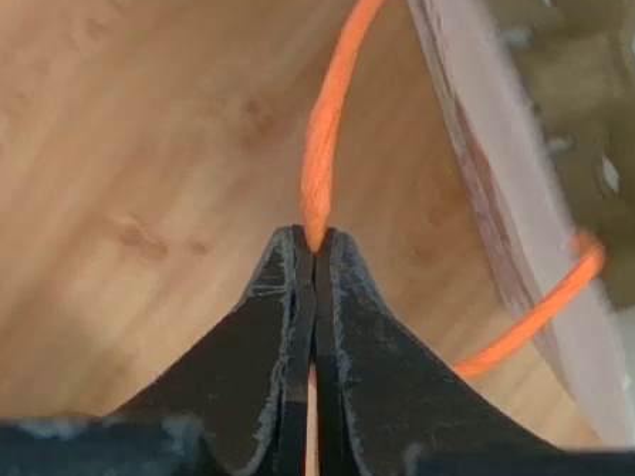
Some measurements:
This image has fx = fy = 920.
How far does the point at 51,34 lie from the point of view of this shot (millimeters)? about 486 millimeters
Quick one: depth of the point at 406,301 (millimeters)? about 484 millimeters
quick check: the point at 196,112 or the point at 395,392 closer to cam? the point at 395,392
Tell me how far it is between the point at 85,34 and the point at 196,112. Give it in millimeters. about 74 millimeters
